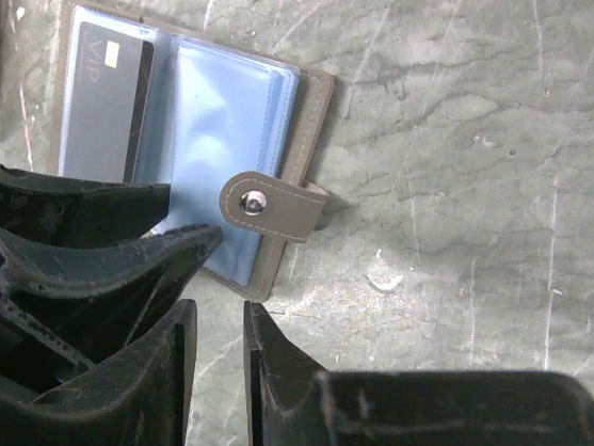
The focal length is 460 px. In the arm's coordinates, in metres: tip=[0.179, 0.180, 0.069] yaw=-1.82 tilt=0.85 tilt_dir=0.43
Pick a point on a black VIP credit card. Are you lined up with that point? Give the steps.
Black VIP credit card: pixel (114, 58)
Where the gripper would land if it went straight down: (309, 269)
Gap right in the image ≈ -0.102 m
Gap up in the image ≈ 0.092 m
Image right, in the arm's axes = (cos(yaw), sin(yaw)) = (cos(-1.82), sin(-1.82)) = (-0.247, -0.969)
Image up, in the arm's axes = (-sin(yaw), cos(yaw)) = (0.969, -0.247)
Move = gap right * image right + gap up * image up = -0.102 * (-0.247, -0.969) + 0.092 * (0.969, -0.247) = (0.114, 0.076) m
Goal = tip + move = (0.179, 0.180) + (0.114, 0.076) = (0.293, 0.256) m
Distance to move = sqrt(0.114^2 + 0.076^2) = 0.137 m
Lined up (within 0.02 m)? 0.137 >= 0.02, so no
